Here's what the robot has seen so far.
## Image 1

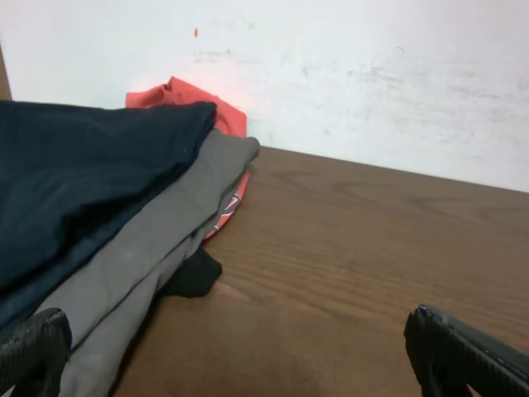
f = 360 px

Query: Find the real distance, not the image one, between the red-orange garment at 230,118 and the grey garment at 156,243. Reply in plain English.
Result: It's about 0.303 meters.
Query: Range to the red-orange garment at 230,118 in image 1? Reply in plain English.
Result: Maybe 0.558 meters.
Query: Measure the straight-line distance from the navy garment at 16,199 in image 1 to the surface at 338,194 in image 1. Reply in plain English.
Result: Around 0.388 meters.
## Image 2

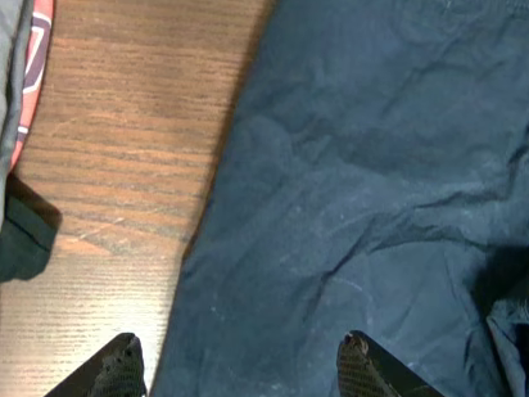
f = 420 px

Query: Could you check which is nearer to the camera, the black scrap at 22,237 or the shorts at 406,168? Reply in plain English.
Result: The black scrap is nearer.
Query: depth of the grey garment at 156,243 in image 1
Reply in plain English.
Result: About 0.307 meters from the camera.
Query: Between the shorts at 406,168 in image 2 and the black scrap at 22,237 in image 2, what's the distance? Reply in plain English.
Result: I'd say 0.268 meters.
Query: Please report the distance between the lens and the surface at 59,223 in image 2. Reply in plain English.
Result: The surface at 59,223 in image 2 sits about 0.267 meters away.
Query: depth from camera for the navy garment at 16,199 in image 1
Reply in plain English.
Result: It's 0.299 meters away.
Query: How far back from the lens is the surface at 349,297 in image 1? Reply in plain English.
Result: 0.345 meters from the camera.
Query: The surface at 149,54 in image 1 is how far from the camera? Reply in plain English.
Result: Around 0.571 meters.
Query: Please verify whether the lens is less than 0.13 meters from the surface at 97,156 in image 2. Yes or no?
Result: no
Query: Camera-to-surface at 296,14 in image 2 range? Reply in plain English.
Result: About 0.299 meters from the camera.
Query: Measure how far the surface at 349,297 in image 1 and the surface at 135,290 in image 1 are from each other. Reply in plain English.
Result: Estimated: 0.198 meters.
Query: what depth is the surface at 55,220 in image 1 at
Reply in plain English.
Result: Its depth is about 0.249 meters.
